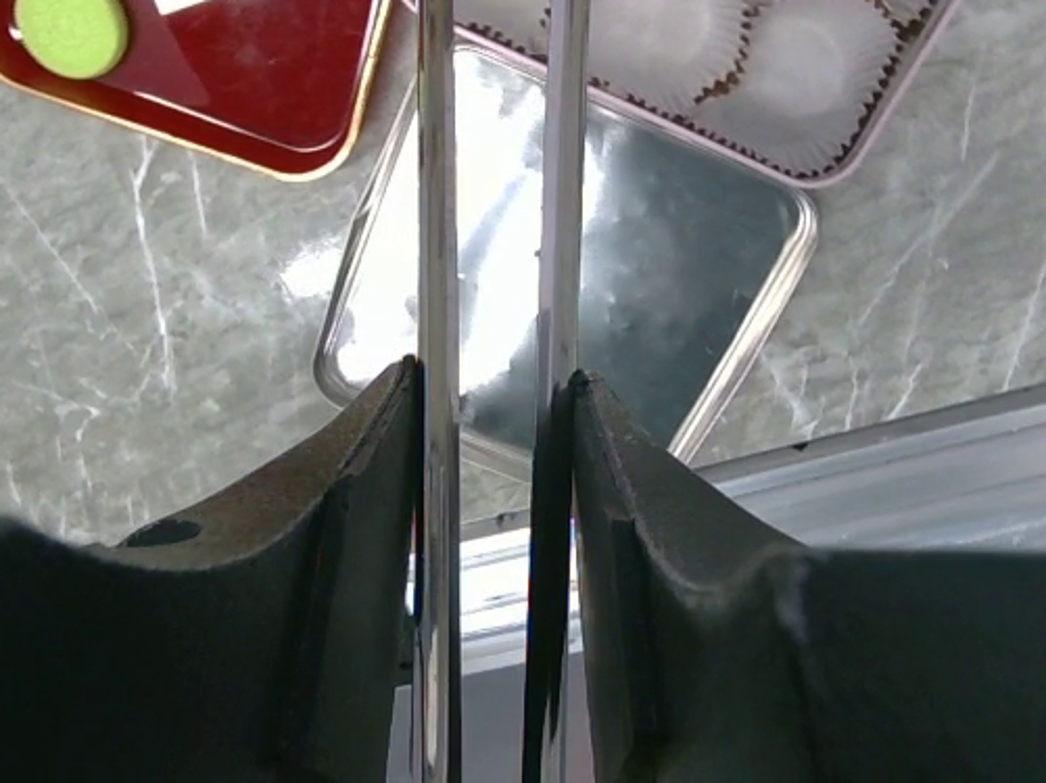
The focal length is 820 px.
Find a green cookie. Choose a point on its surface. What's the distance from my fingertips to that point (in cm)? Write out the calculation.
Where the fingertips would meet: pixel (501, 384), depth ~ 14.9 cm
Green cookie: pixel (72, 19), depth ~ 33.3 cm
Forward = object depth - fingertip depth = 33.3 - 14.9 = 18.4 cm
Right of the fingertips ~ -18.4 cm
Down from the fingertips ~ -12.8 cm
Total distance = sqrt(forward**2 + right**2 + down**2) = sqrt(18.4**2 + (-18.4)**2 + (-12.8)**2) = 29.0 cm
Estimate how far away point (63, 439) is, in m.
0.43
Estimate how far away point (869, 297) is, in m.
0.37
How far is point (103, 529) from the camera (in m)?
0.45
